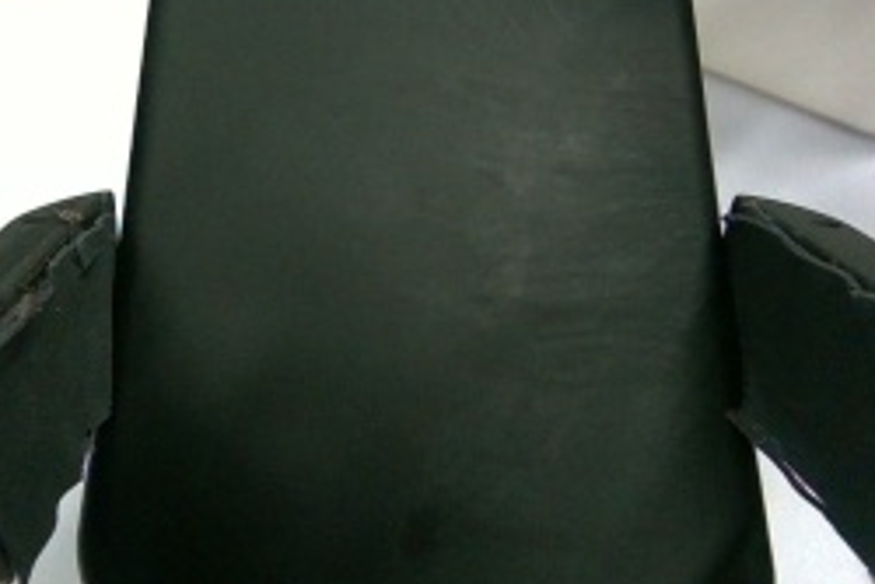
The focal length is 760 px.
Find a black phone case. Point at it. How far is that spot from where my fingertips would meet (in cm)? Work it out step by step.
Where the fingertips would meet: pixel (411, 264), depth ≈ 11.4 cm
Black phone case: pixel (421, 449), depth ≈ 8.1 cm
Ahead = object depth − fingertip depth = 8.1 − 11.4 = -3.3 cm
Right of the fingertips ≈ -0.2 cm
Down from the fingertips ≈ 1.8 cm
Total distance = √(ahead² + right² + down²) = √((-3.3)² + (-0.2)² + 1.8²) = 3.8 cm
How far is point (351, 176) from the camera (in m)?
0.086
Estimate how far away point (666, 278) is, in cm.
8.5
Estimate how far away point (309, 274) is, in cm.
8.5
